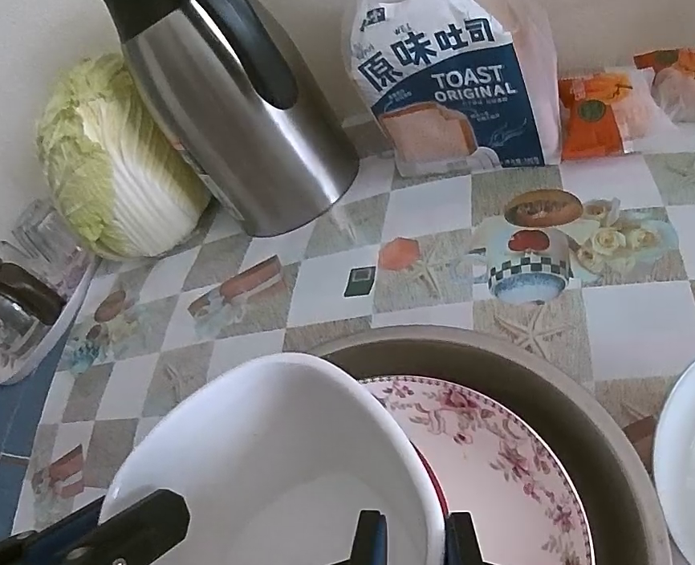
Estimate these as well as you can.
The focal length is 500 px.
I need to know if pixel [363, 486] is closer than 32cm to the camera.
Yes
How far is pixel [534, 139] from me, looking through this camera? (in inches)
Estimated at 12.8in.
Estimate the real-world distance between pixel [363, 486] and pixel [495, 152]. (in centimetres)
My estimate is 27.5cm.
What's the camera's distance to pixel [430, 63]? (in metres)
0.298m.
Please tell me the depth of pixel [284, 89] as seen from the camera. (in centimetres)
It's roughly 30.4cm from the lens.
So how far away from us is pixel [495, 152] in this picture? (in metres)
0.346m, roughly.
